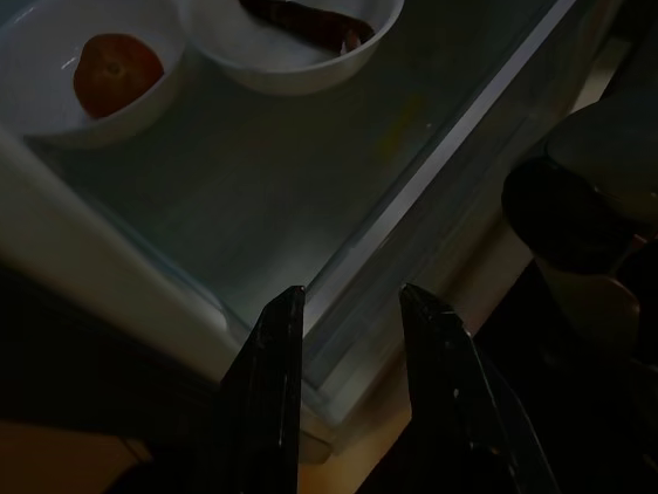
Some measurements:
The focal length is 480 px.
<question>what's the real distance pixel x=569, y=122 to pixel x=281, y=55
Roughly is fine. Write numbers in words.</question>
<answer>Twenty centimetres.</answer>
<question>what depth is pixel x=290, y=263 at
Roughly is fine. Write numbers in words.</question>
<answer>Thirty-three centimetres.</answer>
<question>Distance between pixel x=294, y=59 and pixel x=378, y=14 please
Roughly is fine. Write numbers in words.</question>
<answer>Seven centimetres.</answer>
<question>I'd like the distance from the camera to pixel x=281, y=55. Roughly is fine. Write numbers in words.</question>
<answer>Thirty-four centimetres.</answer>
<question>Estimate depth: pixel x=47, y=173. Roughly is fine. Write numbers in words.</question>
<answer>Seven centimetres.</answer>
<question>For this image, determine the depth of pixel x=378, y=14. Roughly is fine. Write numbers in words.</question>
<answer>Thirty-three centimetres.</answer>
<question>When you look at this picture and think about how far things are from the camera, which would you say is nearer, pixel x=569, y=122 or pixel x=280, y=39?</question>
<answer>Pixel x=569, y=122.</answer>
